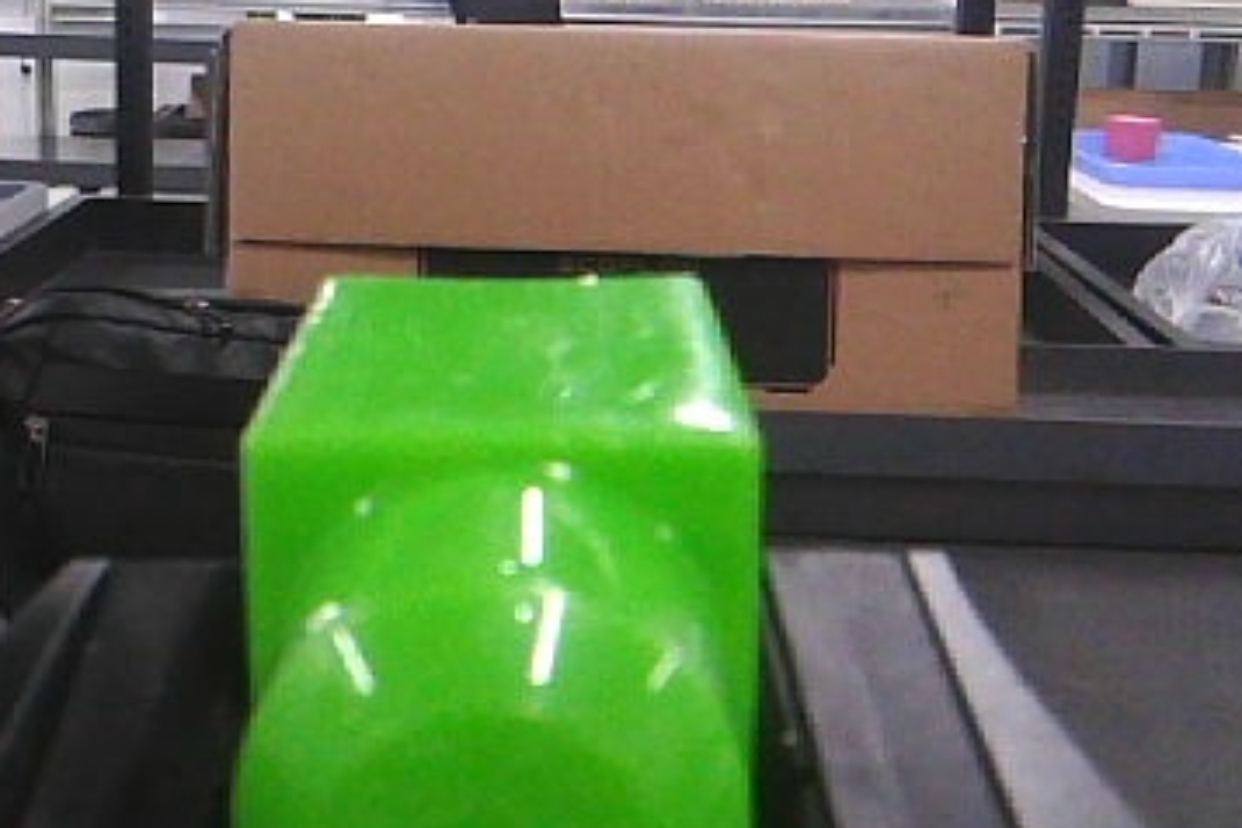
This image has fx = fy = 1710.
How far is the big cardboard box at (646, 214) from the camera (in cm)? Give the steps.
True span: about 45.0 cm
Endpoints: (227, 203), (1023, 225)
Apparent span = sqrt((1023 - 227)^2 + (225 - 203)^2) = 796 px
Depth = focal length * true span / apparent span = 1710 * 45.0 / 796 = 96.7 cm
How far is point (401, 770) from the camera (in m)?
0.081
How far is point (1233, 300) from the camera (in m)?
1.687
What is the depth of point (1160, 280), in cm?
172.2
